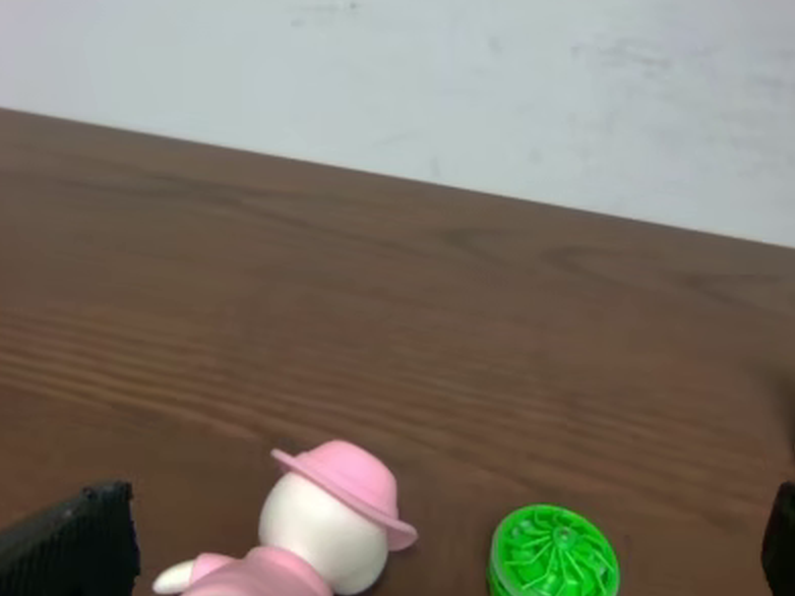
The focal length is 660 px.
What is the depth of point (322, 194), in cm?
56.7
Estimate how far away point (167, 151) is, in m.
0.60
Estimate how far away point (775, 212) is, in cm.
58.7
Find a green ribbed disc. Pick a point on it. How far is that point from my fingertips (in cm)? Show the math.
Where the fingertips would meet: at (436, 518), depth ~ 9.5 cm
Green ribbed disc: at (554, 572), depth ~ 25.2 cm
Forward = object depth - fingertip depth = 25.2 - 9.5 = 15.7 cm
Right of the fingertips ~ 4.3 cm
Down from the fingertips ~ 7.7 cm
Total distance = sqrt(forward**2 + right**2 + down**2) = sqrt(15.7**2 + 4.3**2 + 7.7**2) = 18.0 cm
